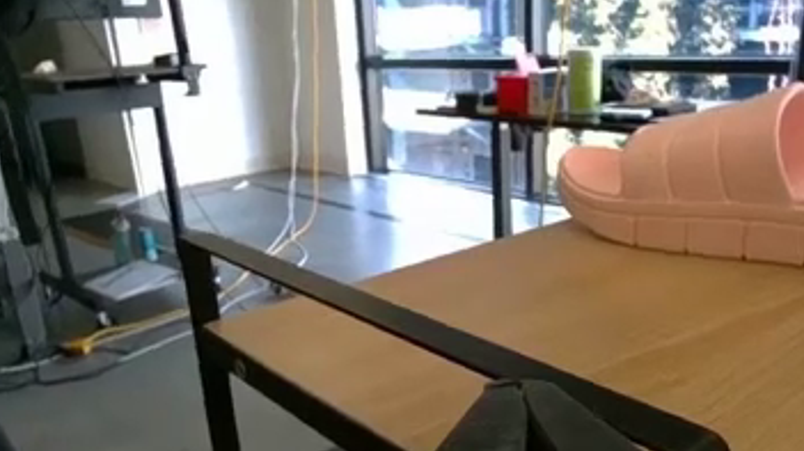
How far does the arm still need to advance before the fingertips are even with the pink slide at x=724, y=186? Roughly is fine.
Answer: Approximately 19 centimeters.
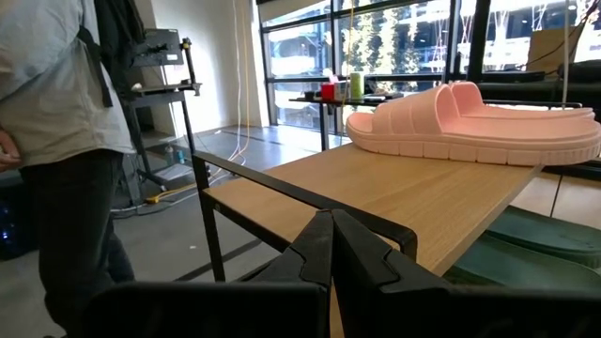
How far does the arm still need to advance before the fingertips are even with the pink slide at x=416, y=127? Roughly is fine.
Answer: Approximately 19 centimeters.
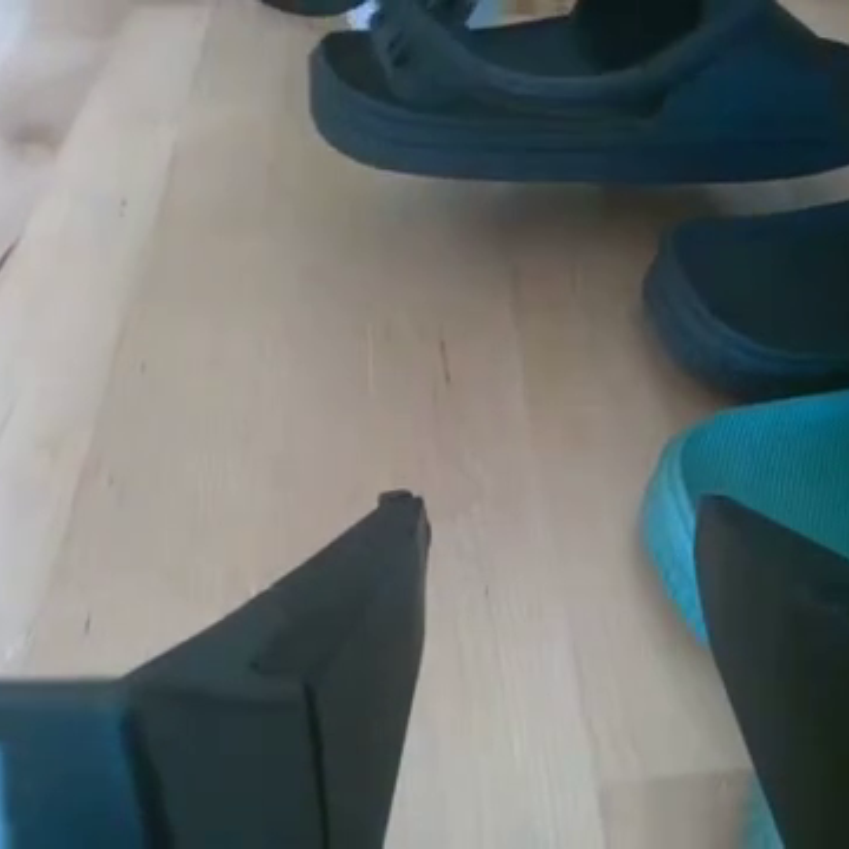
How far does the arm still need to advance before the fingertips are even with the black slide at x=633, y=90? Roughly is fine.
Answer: Approximately 19 centimeters.
